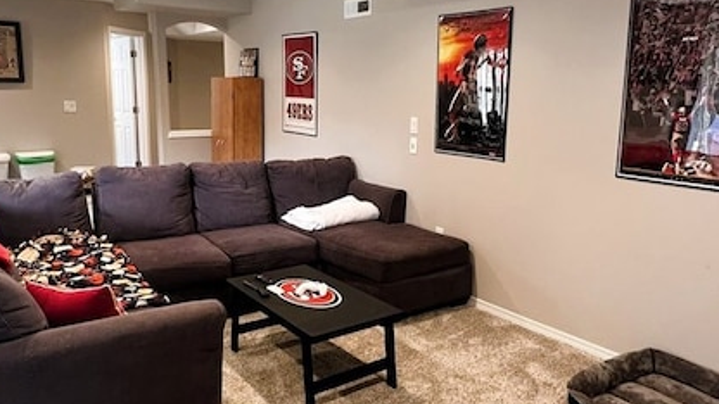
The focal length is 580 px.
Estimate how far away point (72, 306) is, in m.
2.07
